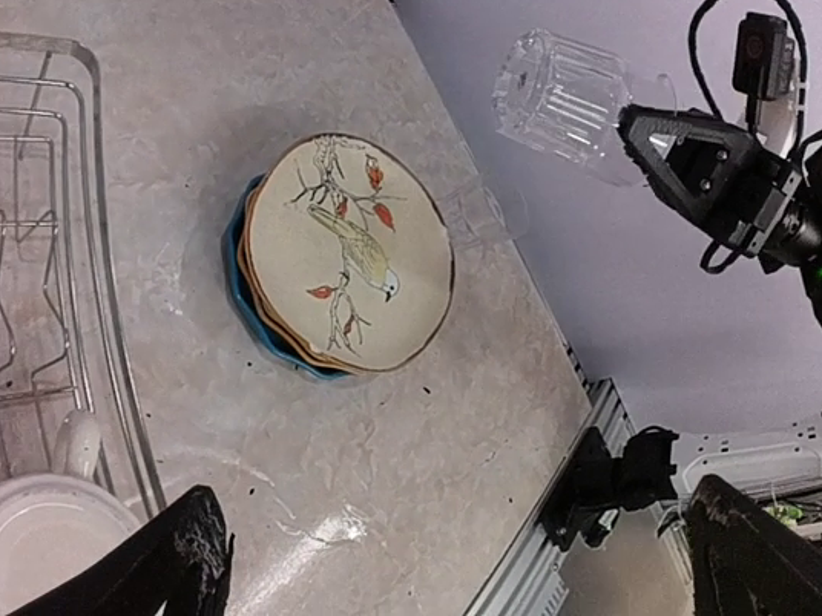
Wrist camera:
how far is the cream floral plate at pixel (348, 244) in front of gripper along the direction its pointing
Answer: 13.3 inches
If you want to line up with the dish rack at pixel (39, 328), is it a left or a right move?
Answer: left
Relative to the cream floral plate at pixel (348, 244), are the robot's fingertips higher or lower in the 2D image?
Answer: lower
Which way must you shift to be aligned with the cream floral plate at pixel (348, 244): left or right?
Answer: left
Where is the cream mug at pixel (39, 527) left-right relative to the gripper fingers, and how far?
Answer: left 7.0 inches
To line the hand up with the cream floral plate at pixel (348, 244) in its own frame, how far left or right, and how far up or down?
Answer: left 3.2 inches / down 4.1 inches
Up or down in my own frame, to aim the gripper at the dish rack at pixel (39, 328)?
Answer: down
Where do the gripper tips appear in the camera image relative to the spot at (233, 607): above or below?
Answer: above
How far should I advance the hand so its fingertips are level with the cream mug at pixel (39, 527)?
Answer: 1.3 inches
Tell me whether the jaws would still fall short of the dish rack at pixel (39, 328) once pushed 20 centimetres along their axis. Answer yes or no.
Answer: no
